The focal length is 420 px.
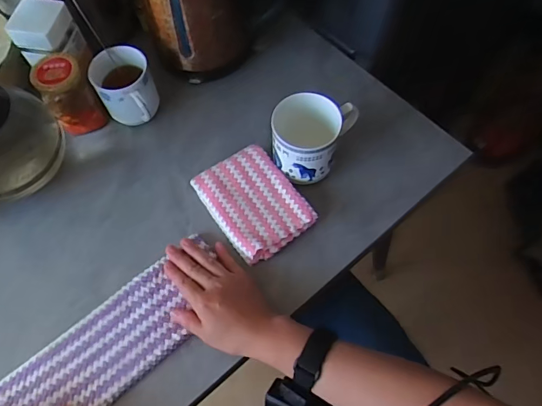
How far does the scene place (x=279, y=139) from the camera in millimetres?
514

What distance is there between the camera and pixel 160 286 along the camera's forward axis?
516 millimetres

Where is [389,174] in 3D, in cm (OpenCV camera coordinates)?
(16.3, -3.9, 58.7)

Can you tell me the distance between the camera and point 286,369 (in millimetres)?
429

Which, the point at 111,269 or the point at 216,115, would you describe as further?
the point at 216,115

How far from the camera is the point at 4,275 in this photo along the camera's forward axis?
0.540 m

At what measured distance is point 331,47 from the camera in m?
0.663

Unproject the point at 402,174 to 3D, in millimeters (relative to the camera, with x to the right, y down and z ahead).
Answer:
(177, -38, 575)

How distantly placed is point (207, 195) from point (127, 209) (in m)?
0.119

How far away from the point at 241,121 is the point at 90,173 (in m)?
0.231

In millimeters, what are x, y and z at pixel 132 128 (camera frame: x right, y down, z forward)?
(-209, -112, 630)

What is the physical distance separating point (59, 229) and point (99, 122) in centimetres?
16.8

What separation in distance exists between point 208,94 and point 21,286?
37.3 centimetres

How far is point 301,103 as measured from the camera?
509 mm

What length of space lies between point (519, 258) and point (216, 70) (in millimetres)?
859

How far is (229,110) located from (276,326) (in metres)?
0.331

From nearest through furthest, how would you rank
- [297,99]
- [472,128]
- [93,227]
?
1. [297,99]
2. [93,227]
3. [472,128]

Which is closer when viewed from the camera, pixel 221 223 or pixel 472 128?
pixel 221 223

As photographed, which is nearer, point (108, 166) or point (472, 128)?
point (108, 166)

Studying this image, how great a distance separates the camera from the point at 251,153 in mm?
568

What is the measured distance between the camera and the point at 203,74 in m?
0.649

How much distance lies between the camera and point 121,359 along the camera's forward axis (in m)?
0.480

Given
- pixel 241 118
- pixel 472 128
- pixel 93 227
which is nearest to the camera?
pixel 93 227
